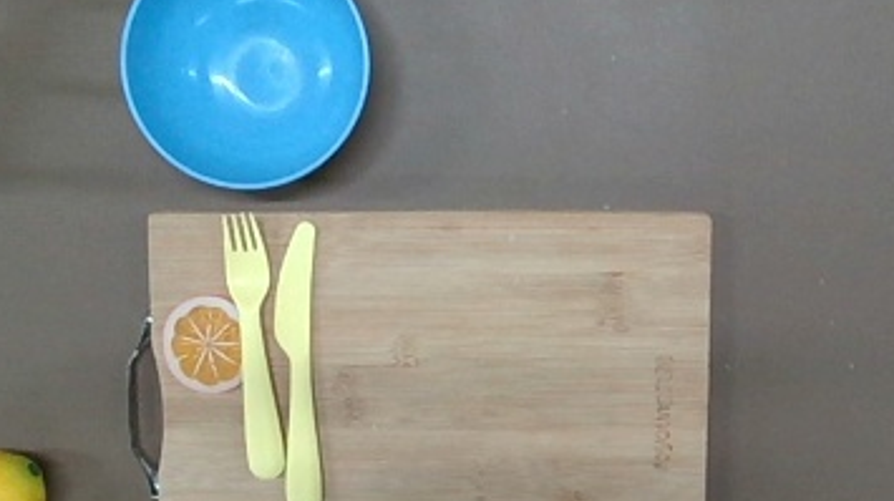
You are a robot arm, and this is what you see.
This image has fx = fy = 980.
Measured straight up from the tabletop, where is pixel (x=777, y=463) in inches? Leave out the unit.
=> 0.0
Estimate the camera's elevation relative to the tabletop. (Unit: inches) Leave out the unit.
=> 22.8
